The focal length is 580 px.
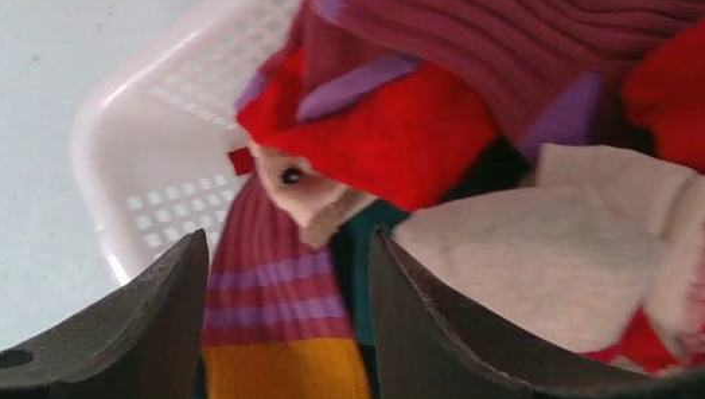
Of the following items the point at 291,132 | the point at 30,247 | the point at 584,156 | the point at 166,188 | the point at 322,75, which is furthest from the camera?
the point at 30,247

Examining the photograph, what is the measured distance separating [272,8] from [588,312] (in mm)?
174

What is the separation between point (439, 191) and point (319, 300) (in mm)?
76

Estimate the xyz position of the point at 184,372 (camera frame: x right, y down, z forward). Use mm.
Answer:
(-33, 34, 111)

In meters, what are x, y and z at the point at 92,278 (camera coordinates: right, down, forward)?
(-0.182, 0.055, 0.389)

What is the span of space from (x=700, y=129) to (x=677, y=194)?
0.024 m

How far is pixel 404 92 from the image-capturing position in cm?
21.1

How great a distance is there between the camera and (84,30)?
1.231 feet

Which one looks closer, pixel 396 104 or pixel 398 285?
pixel 398 285

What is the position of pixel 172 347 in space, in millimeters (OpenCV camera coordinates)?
(-32, 26, 100)

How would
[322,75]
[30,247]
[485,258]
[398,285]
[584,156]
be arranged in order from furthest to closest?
[30,247] → [322,75] → [584,156] → [485,258] → [398,285]

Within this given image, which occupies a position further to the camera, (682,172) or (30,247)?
(30,247)

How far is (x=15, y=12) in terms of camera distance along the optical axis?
1.267ft

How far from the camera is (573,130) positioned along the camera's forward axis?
218 millimetres

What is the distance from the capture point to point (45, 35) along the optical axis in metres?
0.382

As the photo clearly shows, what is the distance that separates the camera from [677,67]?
0.210 metres

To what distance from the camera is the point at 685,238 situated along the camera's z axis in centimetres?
21.2

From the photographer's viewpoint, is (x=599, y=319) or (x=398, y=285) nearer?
(x=398, y=285)

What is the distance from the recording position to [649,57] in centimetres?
21.1

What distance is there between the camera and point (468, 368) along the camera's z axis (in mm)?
69

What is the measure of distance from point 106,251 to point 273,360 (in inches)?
3.68

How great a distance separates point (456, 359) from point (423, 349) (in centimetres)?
1.6

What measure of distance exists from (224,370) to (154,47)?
14.7 cm
